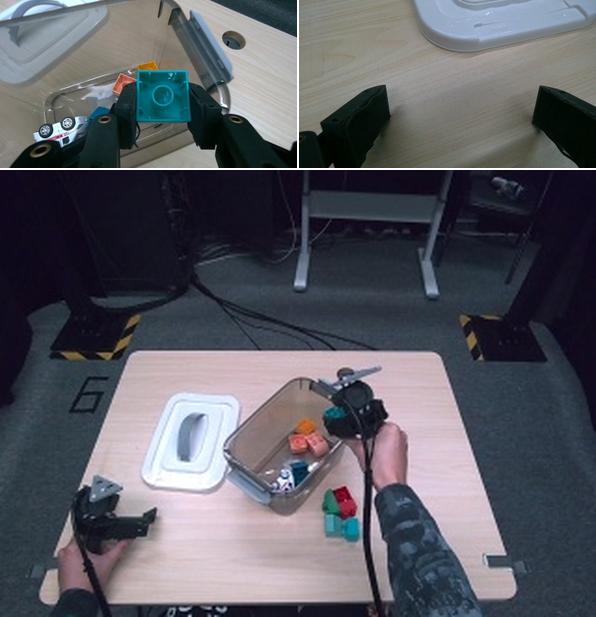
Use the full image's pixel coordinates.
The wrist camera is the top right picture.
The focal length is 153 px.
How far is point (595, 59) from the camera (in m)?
0.12
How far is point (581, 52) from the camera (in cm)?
12.0
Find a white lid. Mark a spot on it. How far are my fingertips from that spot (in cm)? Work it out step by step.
Where the fingertips would meet: at (460, 94), depth ≈ 11.4 cm
White lid: at (494, 21), depth ≈ 12.1 cm
Ahead = object depth - fingertip depth = 12.1 - 11.4 = 0.7 cm
Right of the fingertips ≈ 2.8 cm
Down from the fingertips ≈ -5.8 cm
Straight-line distance = sqrt(ahead^2 + right^2 + down^2) = sqrt(0.7^2 + 2.8^2 + (-5.8)^2) = 6.5 cm
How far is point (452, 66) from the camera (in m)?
0.12
